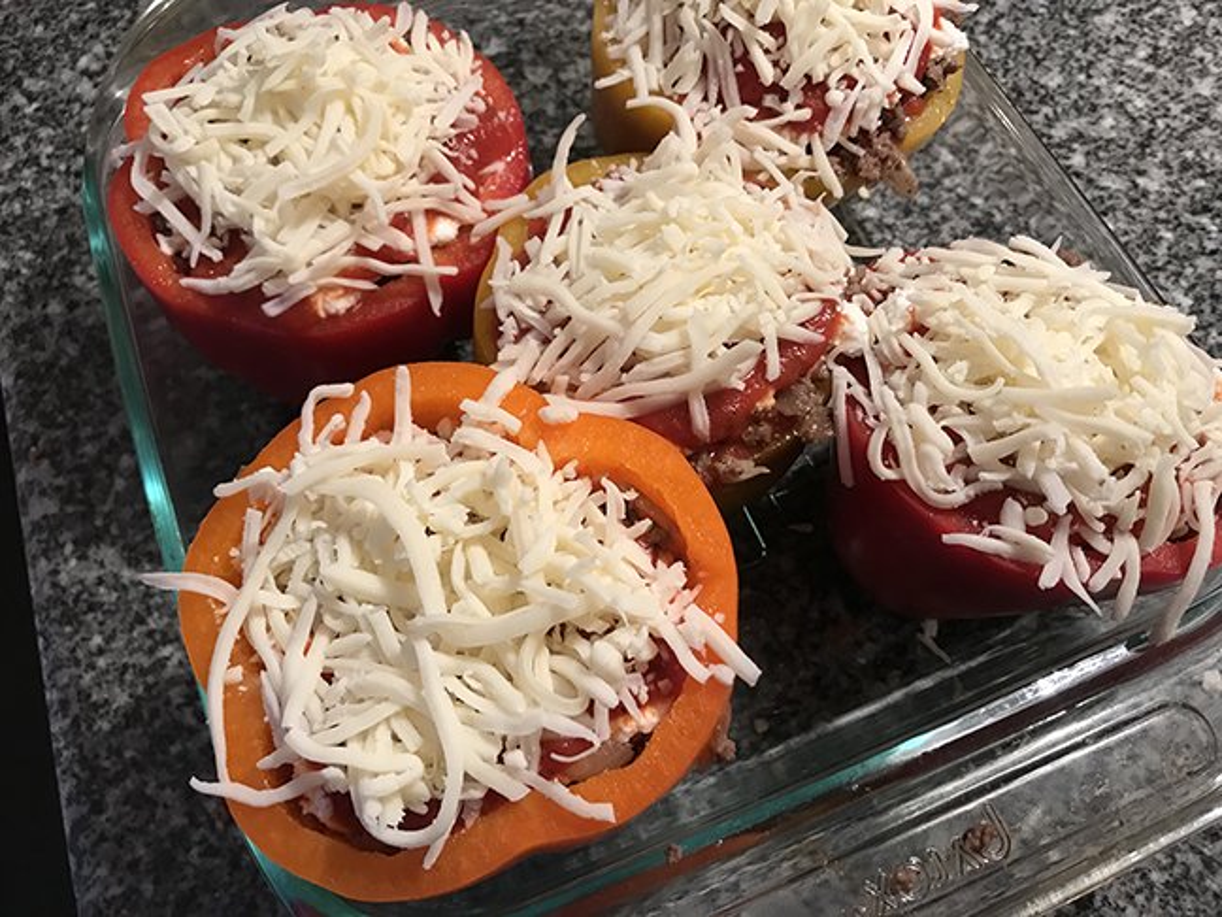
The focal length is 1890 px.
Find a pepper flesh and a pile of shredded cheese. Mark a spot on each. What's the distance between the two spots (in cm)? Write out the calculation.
Pepper flesh: pixel (530, 812), depth ≈ 27.9 cm
Pile of shredded cheese: pixel (442, 617), depth ≈ 26.8 cm
Difference in the image plane ≈ 3.2 cm
Depth difference = 27.9 − 26.8 = 1.1 cm
Distance = √(difference in the image plane² + depth difference²) = √(3.2² + 1.1²) = 3.4 cm
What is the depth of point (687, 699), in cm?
28.7
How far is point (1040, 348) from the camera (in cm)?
30.8
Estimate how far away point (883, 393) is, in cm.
31.6
